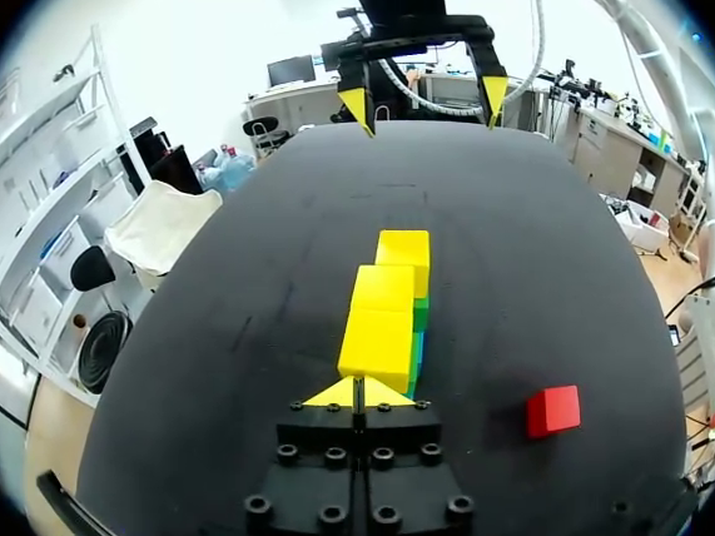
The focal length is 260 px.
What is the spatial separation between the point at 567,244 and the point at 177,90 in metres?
2.64

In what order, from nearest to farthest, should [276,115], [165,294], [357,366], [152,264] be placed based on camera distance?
1. [357,366]
2. [165,294]
3. [152,264]
4. [276,115]

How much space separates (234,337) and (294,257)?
0.369 feet

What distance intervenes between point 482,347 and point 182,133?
8.100 ft

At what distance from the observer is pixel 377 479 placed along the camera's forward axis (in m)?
0.05

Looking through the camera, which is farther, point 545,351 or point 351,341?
point 545,351

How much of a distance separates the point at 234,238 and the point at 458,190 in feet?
1.07

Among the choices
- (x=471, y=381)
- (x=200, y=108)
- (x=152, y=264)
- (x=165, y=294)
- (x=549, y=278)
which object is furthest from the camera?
(x=200, y=108)

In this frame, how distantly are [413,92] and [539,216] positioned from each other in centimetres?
219.2

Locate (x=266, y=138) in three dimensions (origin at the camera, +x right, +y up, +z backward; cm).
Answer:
(-76.3, 109.4, -193.2)

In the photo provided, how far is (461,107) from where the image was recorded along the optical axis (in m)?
2.02

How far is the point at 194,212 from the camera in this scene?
44.93 inches

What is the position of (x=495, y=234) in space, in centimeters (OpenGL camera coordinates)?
(16.1, 4.0, -27.8)

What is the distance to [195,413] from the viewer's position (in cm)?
17.5

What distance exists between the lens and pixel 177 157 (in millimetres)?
1285

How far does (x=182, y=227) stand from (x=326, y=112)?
7.949 feet

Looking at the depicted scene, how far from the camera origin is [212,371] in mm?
205

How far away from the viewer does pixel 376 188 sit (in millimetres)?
376

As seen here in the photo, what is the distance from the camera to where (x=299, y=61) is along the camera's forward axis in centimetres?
230.2

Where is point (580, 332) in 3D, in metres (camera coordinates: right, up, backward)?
(0.210, -0.058, -0.176)

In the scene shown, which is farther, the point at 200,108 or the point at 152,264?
the point at 200,108

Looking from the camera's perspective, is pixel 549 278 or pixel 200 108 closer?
pixel 549 278

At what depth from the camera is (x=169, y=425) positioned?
166mm
